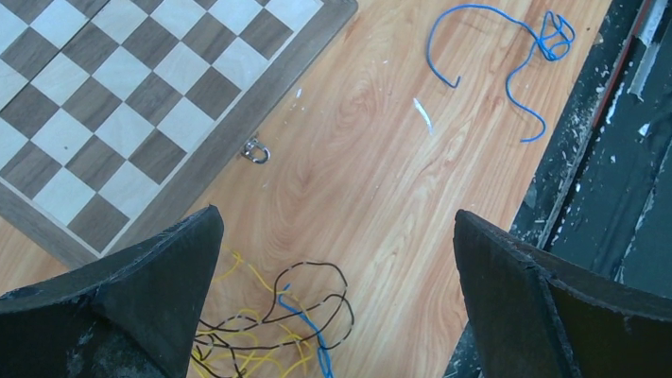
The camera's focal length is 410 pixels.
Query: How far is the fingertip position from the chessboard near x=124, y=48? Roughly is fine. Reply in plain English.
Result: I'd put it at 24 cm.
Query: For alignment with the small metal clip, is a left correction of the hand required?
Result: Yes
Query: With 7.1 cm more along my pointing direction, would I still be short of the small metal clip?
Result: Yes
